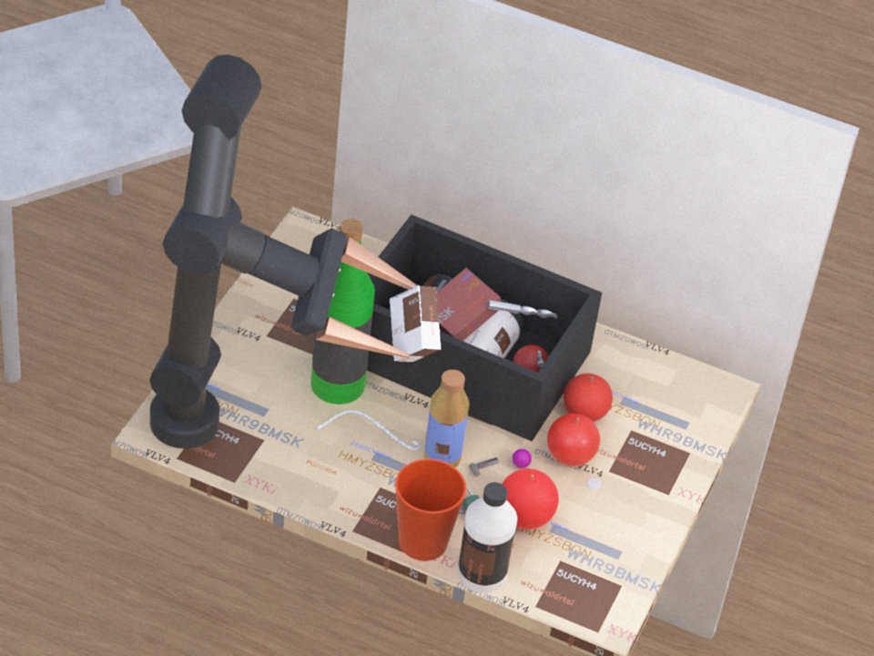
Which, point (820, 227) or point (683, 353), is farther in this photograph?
point (683, 353)

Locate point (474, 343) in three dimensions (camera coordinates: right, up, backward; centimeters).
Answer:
(5.2, -2.1, -324.0)

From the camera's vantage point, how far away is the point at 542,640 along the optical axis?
13.102 feet

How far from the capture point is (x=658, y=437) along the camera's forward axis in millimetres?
3251

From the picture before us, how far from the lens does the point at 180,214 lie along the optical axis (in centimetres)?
277.7

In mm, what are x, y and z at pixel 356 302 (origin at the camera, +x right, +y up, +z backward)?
(-107, 34, -3108)

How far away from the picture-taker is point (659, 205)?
11.299 ft

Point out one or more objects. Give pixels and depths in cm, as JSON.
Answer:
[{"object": "bottle", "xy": [487, 540], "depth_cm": 295.8}]

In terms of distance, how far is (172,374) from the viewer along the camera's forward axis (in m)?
3.065

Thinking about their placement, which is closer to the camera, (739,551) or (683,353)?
(683,353)

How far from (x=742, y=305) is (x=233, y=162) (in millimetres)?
1022

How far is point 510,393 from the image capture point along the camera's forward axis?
3.182 m

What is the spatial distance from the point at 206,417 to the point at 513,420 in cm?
41.8

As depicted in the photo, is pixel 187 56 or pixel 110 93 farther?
pixel 187 56

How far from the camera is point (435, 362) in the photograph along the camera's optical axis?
3.212 m

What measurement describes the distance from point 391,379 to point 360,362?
93 mm

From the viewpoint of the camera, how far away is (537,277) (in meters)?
3.292

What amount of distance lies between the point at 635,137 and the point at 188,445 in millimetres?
788
